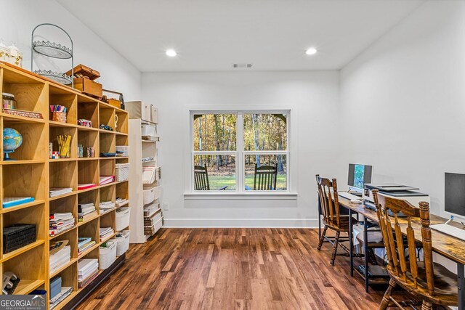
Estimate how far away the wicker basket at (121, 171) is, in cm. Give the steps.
Endpoints: (121, 163), (121, 181)
Real size ~ 22.3 cm
Size in pixels = 181 - 163 = 18 px
Focal length ~ 240 px
Depth = focal length * real size / size in pixels = 240 * 22.3 / 18 = 297.3 cm
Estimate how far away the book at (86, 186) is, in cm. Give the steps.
Endpoints: (77, 187), (96, 185)
Real size ~ 18.4 cm
Size in pixels = sqrt((96 - 77)**2 + (187 - 185)**2) = 19 px
Depth = focal length * real size / size in pixels = 240 * 18.4 / 19 = 232.4 cm
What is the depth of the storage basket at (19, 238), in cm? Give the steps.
Endpoints: (2, 238), (36, 238)
Real size ~ 22.4 cm
Size in pixels = 36 - 2 = 34 px
Depth = focal length * real size / size in pixels = 240 * 22.4 / 34 = 158.1 cm
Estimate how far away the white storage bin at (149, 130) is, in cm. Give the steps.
Endpoints: (141, 130), (156, 130)
Real size ~ 22.9 cm
Size in pixels = 156 - 141 = 15 px
Depth = focal length * real size / size in pixels = 240 * 22.9 / 15 = 366.4 cm
